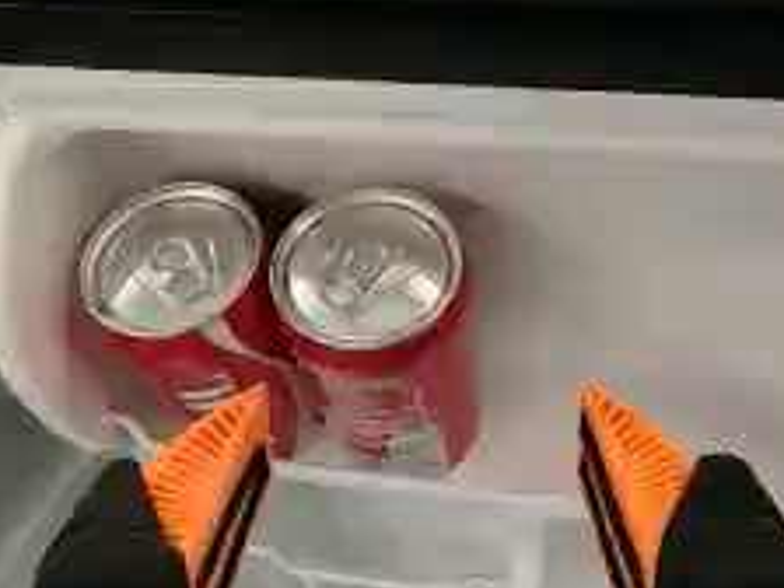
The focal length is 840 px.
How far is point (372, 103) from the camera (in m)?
0.215
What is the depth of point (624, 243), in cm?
24.6
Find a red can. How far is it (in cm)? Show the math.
Location: (369, 271)
Edge pixels: (292, 340), (463, 327)
Size in pixels = √((463 − 292)² + (340 − 327)²) = 171 px
Actual size ≈ 4.7 cm
Depth = focal length × actual size / size in pixels = 840 × 4.7 / 171 = 23.1 cm
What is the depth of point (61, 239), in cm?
24.6
